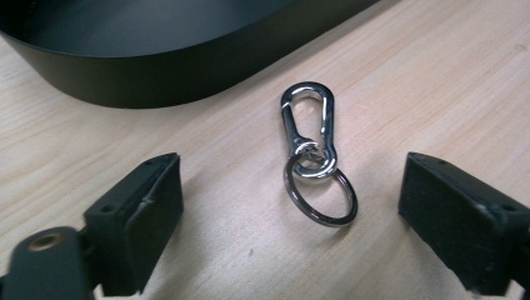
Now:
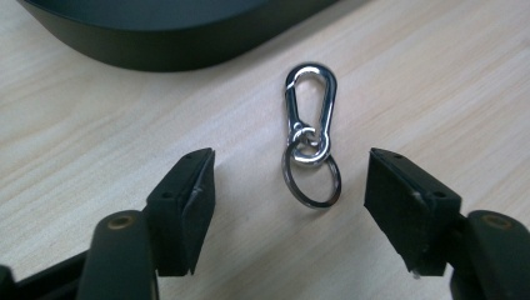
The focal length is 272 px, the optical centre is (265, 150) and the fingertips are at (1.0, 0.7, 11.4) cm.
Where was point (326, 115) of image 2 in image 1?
[328, 127]
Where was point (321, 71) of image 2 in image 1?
[316, 89]
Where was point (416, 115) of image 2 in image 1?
[426, 122]
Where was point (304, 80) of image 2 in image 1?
[300, 100]
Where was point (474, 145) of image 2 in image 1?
[501, 145]
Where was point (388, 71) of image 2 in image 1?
[385, 85]
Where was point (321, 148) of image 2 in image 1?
[327, 161]
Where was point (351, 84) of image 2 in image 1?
[349, 100]
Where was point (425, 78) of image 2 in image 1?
[426, 86]
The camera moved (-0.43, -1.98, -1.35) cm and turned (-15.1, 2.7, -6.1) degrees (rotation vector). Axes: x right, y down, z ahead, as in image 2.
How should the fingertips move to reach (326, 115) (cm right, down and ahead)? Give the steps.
Same point in image 1: (328, 127)
Lens distortion: small
With the camera's turn undone = (328, 127) rotated by (15.1, -2.7, 6.1) degrees = (324, 59)
Disparity in y = 59 - 115 = -56 px
Pixels from centre = 59 - 150 = -91 px
Depth = (focal length * move down - pixels from centre * move ahead) / disparity = (272 * (-1.98) - (-91) * (-1.35)) / (-56) = (-538.56 - 122.85) / (-56) = -661.41 / (-56) = 11.8 cm
Right of the camera = (x - centre x) * depth / focal length = (326 - 265) * 11.8 / 272 = 2.6 cm
Down from the camera = (y - centre y) * depth / focal length = (115 - 150) * 11.8 / 272 = -1.5 cm
Offset = (right, down, depth) - fingertips = (2.6, -1.5, 11.8) - (1.0, 0.7, 11.4) = (1.6, -2.2, 0.4) cm
Would the fingertips close on that exact spot? no
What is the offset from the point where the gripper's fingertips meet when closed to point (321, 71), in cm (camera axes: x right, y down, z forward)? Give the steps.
Same point in image 1: (316, 89)
Lens distortion: small
With the camera's turn undone = (316, 89) rotated by (15.1, -2.7, 6.1) degrees = (318, 14)
Disparity in y = 14 - 71 = -57 px
Pixels from centre = 14 - 150 = -136 px
Depth = (focal length * move down - pixels from centre * move ahead) / disparity = (272 * (-1.98) - (-136) * (-1.35)) / (-57) = (-538.56 - 183.6) / (-57) = -722.16 / (-57) = 12.7 cm
Right of the camera = (x - centre x) * depth / focal length = (321 - 265) * 12.7 / 272 = 2.6 cm
Down from the camera = (y - centre y) * depth / focal length = (71 - 150) * 12.7 / 272 = -3.7 cm
Offset = (right, down, depth) - fingertips = (2.6, -3.7, 12.7) - (1.0, 0.7, 11.4) = (1.6, -4.4, 1.3) cm
Would the fingertips close on that exact spot? no
